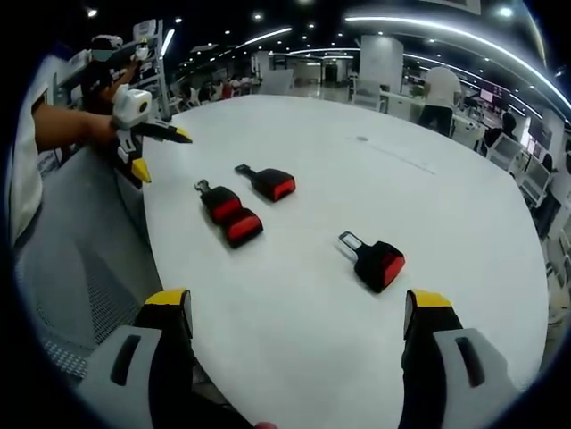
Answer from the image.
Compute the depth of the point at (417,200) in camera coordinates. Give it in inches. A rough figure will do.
13 inches

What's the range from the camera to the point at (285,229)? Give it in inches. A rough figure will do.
11 inches

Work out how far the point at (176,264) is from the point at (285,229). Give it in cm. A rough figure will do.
17 centimetres

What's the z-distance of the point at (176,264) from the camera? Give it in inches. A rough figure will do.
9 inches

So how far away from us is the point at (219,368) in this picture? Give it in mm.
131 millimetres

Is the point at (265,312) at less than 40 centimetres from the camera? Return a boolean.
true

